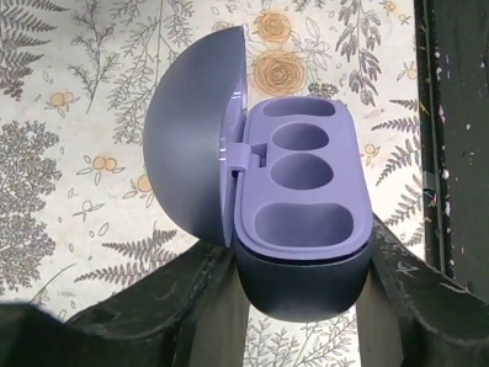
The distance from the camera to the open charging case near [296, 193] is 10.5 centimetres.
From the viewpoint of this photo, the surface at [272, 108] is 13.6 centimetres away.
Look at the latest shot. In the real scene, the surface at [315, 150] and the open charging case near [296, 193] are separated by 1.5 centimetres, point to point.
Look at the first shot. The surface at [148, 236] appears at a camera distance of 37.1 centimetres.
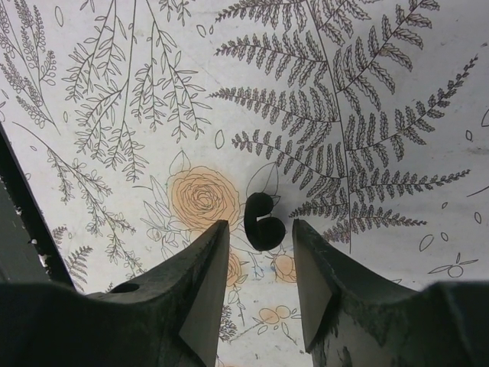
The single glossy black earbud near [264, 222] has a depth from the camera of 15.6 centimetres.
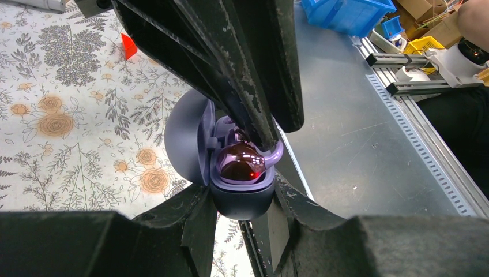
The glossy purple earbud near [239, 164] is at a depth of 9.8 centimetres.
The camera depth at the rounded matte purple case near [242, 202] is 10.1 centimetres.
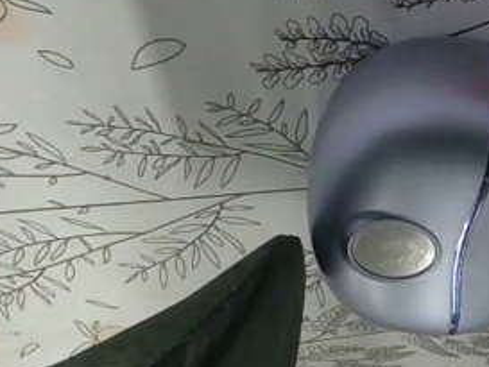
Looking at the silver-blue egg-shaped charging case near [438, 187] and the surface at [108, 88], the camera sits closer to the silver-blue egg-shaped charging case near [438, 187].
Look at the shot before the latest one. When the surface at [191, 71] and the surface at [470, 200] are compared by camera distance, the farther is the surface at [470, 200].
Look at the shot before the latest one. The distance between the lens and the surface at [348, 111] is 58.4 centimetres.
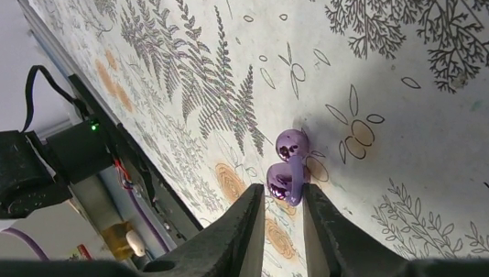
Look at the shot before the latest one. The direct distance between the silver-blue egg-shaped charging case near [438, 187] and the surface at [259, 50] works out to 4.1 centimetres.
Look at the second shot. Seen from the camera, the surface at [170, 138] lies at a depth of 16.2 centimetres.
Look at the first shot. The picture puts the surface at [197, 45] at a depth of 11.8 centimetres.
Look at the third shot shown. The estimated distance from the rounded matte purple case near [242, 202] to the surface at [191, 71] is 5.8 centimetres.
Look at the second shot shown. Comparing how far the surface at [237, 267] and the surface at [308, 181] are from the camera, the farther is the surface at [237, 267].
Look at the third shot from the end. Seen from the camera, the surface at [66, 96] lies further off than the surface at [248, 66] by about 32.1 centimetres.
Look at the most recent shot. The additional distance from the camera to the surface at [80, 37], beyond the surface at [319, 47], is 28.1 centimetres.
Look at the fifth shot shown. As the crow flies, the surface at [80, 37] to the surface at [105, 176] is 46.6 centimetres.
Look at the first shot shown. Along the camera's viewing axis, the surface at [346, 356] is 34.1 centimetres out.
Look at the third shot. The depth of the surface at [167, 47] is 10.6 centimetres.
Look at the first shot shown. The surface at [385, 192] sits 37.1 centimetres from the camera.
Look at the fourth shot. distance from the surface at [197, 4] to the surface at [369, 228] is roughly 4.8 centimetres
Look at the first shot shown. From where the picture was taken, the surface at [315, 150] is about 11.6 centimetres away.
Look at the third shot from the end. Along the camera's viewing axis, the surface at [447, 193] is 54.7 centimetres out.
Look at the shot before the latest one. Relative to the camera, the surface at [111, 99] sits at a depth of 15.5 centimetres.
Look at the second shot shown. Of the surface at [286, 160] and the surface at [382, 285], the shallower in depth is the surface at [382, 285].
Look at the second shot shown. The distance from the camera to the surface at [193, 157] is 16.3 centimetres.
